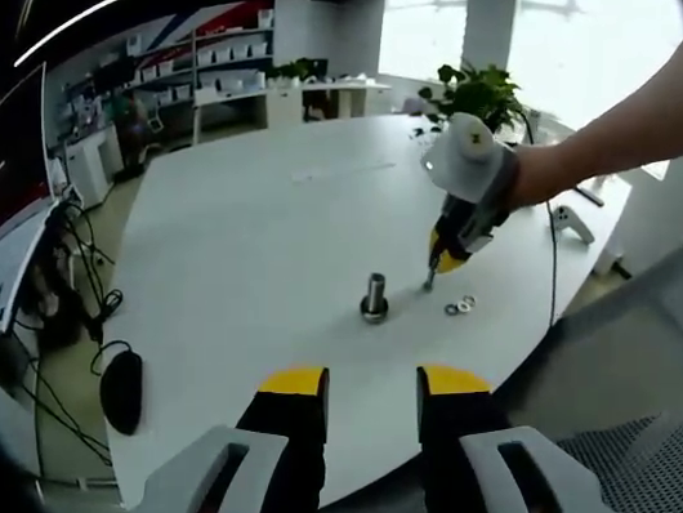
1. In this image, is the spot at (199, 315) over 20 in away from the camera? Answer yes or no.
no
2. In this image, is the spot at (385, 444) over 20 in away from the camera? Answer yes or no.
no
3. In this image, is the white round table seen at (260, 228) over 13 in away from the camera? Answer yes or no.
yes
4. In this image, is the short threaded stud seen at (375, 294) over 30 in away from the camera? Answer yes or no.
no
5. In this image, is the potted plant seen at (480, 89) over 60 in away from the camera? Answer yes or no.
no
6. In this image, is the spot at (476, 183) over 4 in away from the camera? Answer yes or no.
yes
